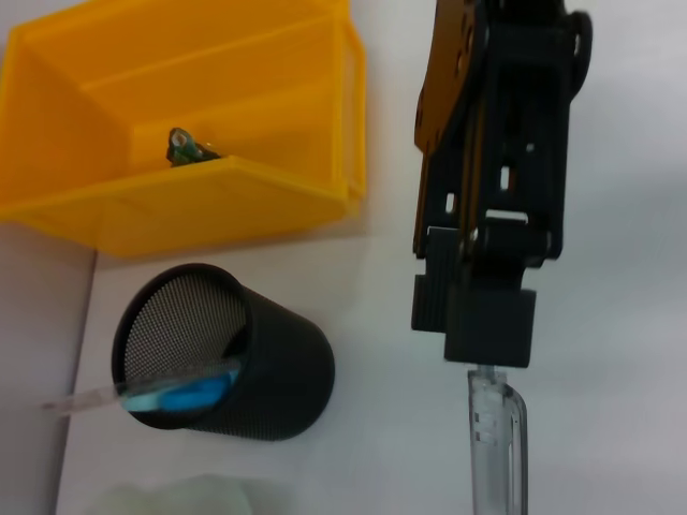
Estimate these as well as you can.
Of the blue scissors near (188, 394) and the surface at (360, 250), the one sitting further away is the surface at (360, 250).
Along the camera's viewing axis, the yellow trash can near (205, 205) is 38.0 cm out.
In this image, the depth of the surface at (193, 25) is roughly 42.0 cm.
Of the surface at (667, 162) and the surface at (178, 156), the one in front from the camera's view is the surface at (667, 162).
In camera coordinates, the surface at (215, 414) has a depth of 30.2 cm.
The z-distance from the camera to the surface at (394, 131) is 43.8 cm.
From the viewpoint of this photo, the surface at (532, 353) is 35.8 cm away.
